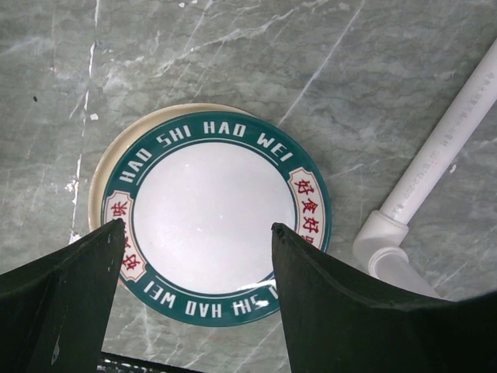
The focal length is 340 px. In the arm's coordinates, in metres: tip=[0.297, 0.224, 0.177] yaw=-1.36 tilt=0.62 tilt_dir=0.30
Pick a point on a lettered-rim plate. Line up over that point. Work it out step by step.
Lettered-rim plate: pixel (233, 308)
Going straight down, the gripper lands at: (214, 163)
Error right in the image ≈ 0.018 m
Error up in the image ≈ -0.140 m
Image right, in the arm's axes = (cos(yaw), sin(yaw)) = (cos(-1.36), sin(-1.36)) = (0.209, -0.978)
Image up, in the arm's axes = (-sin(yaw), cos(yaw)) = (0.978, 0.209)
Move = error right × image right + error up × image up = 0.018 × (0.209, -0.978) + (-0.140) × (0.978, 0.209) = (-0.133, -0.047) m
Target = tip + move = (0.297, 0.224) + (-0.133, -0.047) = (0.164, 0.177) m
Length of the move = √((-0.133)² + (-0.047)²) = 0.141 m
Already lined up (within 0.02 m)? 0.141 ≥ 0.02, so no
